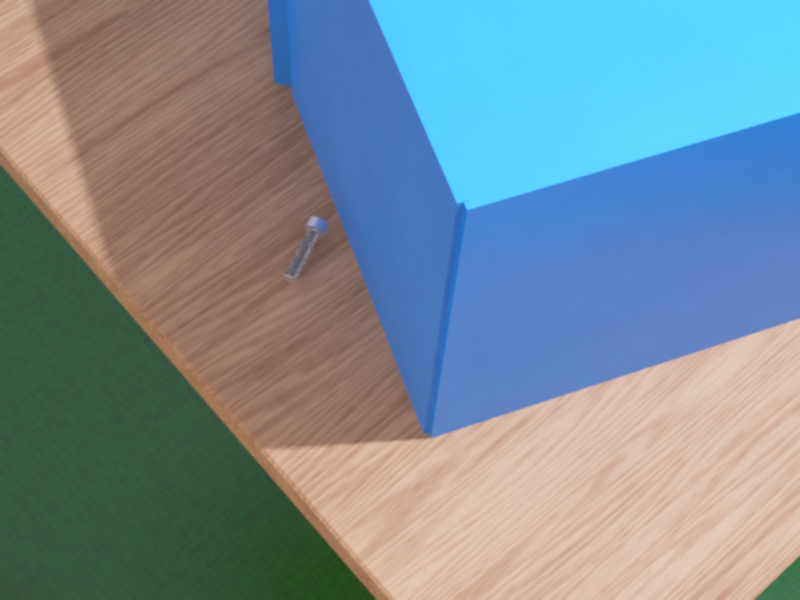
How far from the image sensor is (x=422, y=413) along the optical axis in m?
0.693

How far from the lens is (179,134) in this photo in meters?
0.785

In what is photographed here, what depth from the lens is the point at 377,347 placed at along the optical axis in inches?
28.68

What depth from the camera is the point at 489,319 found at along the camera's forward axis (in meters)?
0.593

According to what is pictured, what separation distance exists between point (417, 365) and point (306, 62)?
17.8 cm

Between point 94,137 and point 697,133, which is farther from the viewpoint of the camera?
point 94,137

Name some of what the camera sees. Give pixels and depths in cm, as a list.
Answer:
- bolt [306,247]: 74.4 cm

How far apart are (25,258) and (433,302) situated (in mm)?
962

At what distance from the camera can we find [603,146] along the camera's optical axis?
0.511 metres

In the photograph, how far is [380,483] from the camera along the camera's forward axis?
0.694m

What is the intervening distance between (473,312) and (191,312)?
0.211 m

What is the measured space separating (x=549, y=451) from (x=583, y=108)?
0.242 meters

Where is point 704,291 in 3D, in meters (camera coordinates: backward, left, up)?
(-0.656, -0.149, 0.004)

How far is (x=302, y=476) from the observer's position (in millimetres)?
694

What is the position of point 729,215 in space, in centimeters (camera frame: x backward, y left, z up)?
(-58.5, -14.3, 3.7)

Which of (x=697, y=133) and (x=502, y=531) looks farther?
(x=502, y=531)

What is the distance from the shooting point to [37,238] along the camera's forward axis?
1463mm

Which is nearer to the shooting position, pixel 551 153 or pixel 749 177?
pixel 551 153
